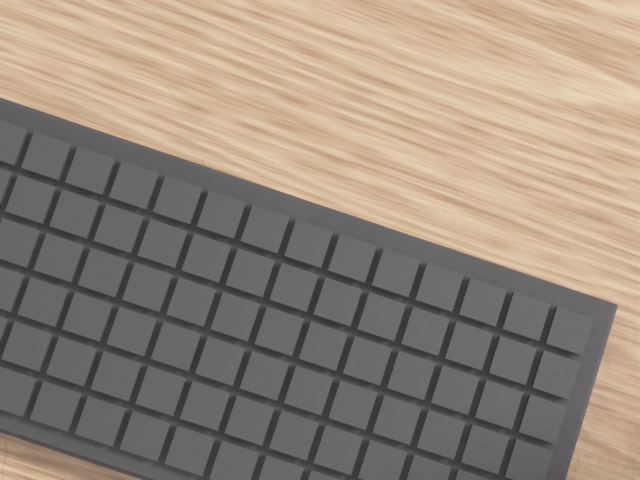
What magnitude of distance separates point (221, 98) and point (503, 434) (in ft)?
0.608

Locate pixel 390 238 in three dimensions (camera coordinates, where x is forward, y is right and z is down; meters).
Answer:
(0.448, 0.029, -0.001)

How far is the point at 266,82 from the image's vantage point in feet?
1.529

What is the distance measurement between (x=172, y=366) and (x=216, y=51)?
13.7 cm

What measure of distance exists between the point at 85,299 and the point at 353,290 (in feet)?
0.359

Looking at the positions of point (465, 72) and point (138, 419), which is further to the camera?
point (465, 72)

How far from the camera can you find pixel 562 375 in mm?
443

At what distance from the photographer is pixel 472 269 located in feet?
1.471

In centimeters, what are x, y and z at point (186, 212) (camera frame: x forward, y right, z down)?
(44.2, -5.5, -1.1)

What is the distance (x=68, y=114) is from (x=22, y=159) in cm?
3.0

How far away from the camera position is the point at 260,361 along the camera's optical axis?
0.438 m

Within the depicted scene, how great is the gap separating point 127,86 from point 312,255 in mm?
110

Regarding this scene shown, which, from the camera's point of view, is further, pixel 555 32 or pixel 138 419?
pixel 555 32

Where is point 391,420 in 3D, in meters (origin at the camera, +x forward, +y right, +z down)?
(0.438, 0.029, 0.074)

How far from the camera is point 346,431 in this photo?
439 millimetres

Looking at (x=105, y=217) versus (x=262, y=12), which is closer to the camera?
(x=105, y=217)

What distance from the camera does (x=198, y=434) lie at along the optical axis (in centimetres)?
43.4

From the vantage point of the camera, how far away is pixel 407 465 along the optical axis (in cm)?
44.0

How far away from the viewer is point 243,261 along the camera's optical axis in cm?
44.2

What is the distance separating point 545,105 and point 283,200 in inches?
4.87

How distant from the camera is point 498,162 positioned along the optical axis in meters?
0.467
